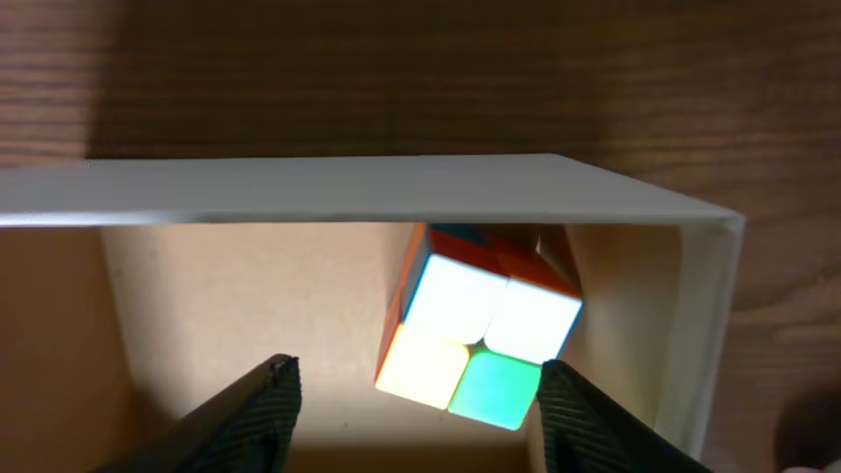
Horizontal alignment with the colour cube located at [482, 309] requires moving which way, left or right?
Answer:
right
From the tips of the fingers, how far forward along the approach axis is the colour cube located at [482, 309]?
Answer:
3 cm
